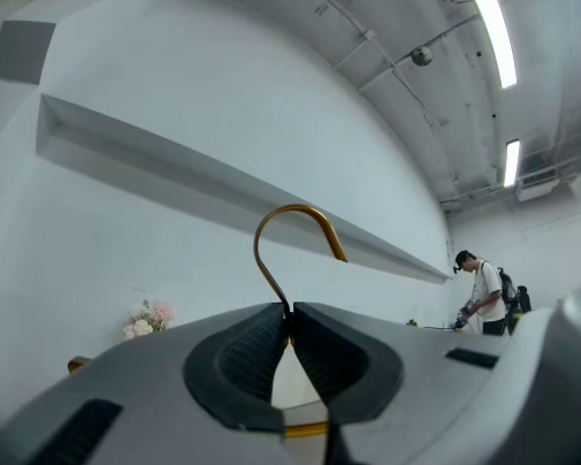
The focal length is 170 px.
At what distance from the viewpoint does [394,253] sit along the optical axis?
1.317 m

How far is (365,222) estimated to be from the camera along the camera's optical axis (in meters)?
0.910

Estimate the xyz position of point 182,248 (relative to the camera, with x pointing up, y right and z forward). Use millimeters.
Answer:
(-58, -357, 519)

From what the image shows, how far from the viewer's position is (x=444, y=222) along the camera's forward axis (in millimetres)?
3021

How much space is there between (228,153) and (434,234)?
2719mm

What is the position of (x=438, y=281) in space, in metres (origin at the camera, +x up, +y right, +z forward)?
(-0.932, 2.631, 2.542)

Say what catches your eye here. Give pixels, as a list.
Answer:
- person (480, 291)

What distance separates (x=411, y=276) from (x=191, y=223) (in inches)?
79.85

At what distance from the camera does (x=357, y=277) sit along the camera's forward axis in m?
1.045

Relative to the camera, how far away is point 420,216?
67.47 inches

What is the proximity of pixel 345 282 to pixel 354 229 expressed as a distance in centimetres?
31.1

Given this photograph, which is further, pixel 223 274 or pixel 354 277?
pixel 354 277

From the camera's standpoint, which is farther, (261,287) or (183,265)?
(261,287)

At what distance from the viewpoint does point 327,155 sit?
817 millimetres

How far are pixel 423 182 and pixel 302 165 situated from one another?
267.6cm

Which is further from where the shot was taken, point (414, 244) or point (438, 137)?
point (438, 137)

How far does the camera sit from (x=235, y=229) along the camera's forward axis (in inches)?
25.36

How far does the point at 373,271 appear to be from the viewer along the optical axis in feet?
3.868
